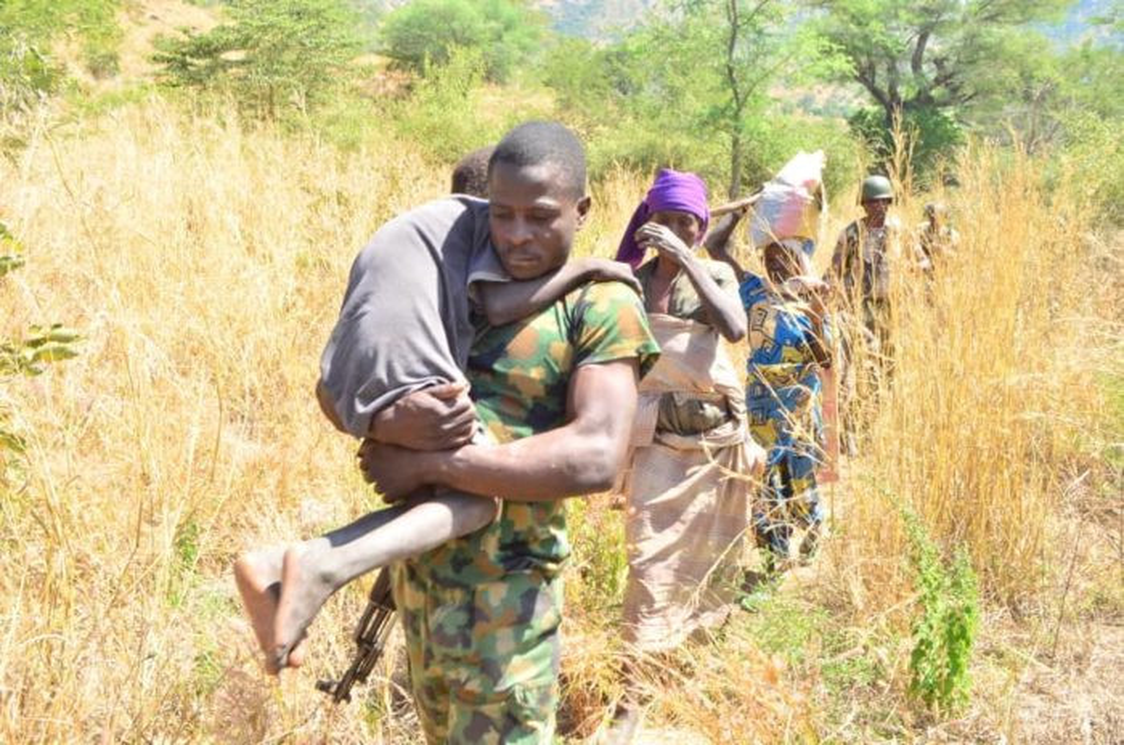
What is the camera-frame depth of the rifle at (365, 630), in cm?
166.6
